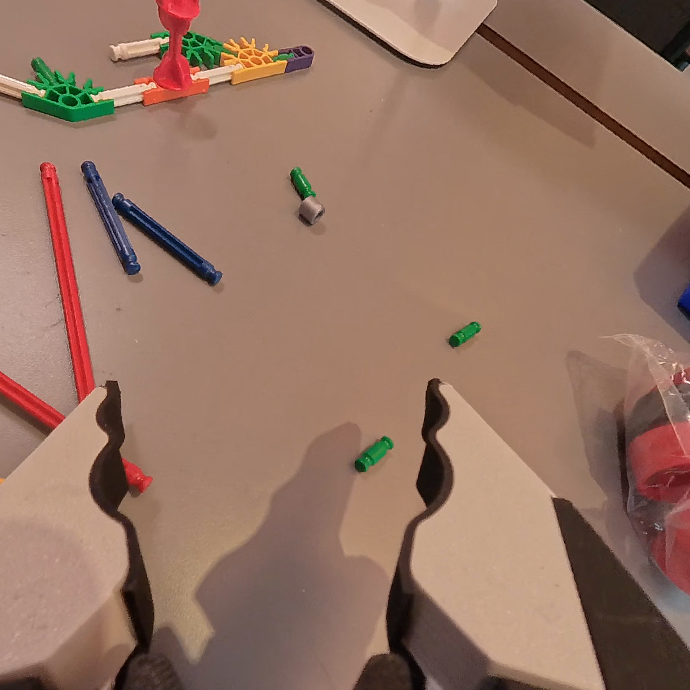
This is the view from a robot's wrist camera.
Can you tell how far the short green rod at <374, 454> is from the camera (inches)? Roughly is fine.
7 in
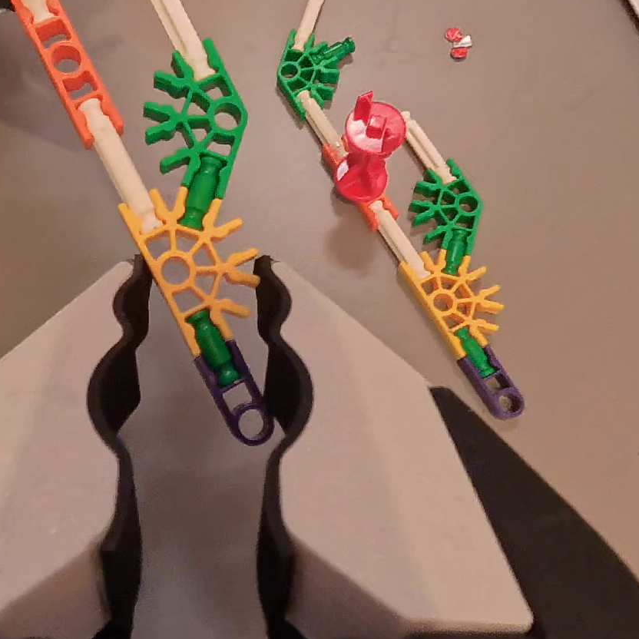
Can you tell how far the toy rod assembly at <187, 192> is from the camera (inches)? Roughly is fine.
5 in
